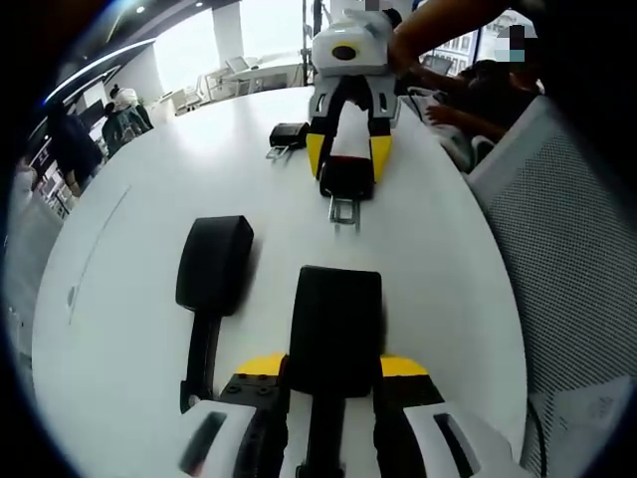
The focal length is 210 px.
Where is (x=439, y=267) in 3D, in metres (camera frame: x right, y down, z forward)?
(0.092, 0.011, 0.159)

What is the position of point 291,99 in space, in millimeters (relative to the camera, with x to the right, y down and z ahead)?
(-92, -375, 405)

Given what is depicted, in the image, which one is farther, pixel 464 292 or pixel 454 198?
pixel 454 198

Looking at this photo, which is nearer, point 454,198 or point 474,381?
point 474,381

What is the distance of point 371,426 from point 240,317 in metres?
0.119

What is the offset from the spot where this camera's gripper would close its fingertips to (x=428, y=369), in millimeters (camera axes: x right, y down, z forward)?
(65, 21, 2)

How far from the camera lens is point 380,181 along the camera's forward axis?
215 millimetres

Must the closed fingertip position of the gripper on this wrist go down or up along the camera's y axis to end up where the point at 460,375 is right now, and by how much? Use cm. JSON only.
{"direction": "down", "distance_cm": 2.9}

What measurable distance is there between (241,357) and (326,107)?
0.247 metres

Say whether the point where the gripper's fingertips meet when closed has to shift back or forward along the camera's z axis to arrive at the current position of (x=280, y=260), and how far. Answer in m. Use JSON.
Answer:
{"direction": "forward", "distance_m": 0.049}

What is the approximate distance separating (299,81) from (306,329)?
290.2 centimetres

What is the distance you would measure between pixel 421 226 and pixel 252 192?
0.175 m

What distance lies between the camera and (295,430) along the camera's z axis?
97mm

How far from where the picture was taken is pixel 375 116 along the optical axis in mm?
179

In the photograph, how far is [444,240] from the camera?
0.174 m

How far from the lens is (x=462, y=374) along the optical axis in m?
0.112

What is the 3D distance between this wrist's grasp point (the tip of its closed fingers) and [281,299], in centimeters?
5.6

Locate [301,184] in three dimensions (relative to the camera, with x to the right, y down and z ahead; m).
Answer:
(-0.029, -0.073, 0.213)

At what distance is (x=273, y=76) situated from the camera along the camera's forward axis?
71.13 inches

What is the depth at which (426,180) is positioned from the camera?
0.722 feet

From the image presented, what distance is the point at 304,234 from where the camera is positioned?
0.177 meters

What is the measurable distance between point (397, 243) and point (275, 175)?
0.153 meters

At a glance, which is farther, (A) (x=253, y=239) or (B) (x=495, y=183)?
(B) (x=495, y=183)

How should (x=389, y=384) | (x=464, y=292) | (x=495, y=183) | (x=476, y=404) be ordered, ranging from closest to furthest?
(x=389, y=384)
(x=476, y=404)
(x=464, y=292)
(x=495, y=183)

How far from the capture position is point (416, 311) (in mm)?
141

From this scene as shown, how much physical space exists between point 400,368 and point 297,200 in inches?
6.68

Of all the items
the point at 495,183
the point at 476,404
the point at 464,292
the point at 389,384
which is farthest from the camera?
the point at 495,183
